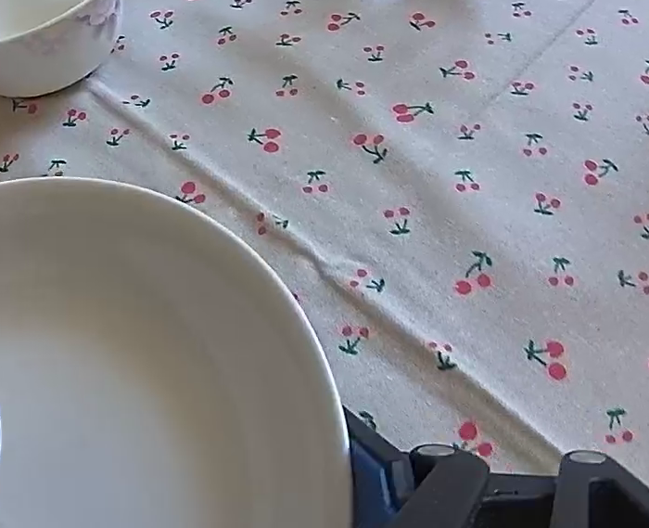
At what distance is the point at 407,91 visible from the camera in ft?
1.004

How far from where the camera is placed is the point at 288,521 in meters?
0.120

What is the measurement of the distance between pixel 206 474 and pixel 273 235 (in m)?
0.141

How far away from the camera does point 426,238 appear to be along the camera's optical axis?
0.261 m

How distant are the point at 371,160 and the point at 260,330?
160 millimetres

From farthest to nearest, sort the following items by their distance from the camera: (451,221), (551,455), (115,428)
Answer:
(451,221) → (551,455) → (115,428)

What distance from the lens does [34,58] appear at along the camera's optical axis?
0.287 m

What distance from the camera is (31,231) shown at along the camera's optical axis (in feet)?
0.518

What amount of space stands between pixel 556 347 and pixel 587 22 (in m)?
0.185

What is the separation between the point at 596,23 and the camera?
0.324m

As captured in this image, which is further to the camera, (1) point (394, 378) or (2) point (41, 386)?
(1) point (394, 378)

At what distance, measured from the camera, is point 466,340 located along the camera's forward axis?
0.774 ft

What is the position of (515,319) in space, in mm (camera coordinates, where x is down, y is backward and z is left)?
(19, -239, -68)

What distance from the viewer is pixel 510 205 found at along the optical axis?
26.6 cm

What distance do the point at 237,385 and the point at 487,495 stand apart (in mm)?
63

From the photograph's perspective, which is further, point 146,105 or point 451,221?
point 146,105

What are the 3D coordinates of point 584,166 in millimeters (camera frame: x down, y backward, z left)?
(-39, -276, -111)

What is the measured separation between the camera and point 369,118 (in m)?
0.296

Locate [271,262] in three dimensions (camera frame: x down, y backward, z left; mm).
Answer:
(-1, -258, 20)

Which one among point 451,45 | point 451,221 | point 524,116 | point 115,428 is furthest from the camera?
point 451,45

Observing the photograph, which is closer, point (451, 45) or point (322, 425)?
point (322, 425)

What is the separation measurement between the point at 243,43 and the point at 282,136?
0.070 m

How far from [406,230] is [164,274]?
0.133 metres
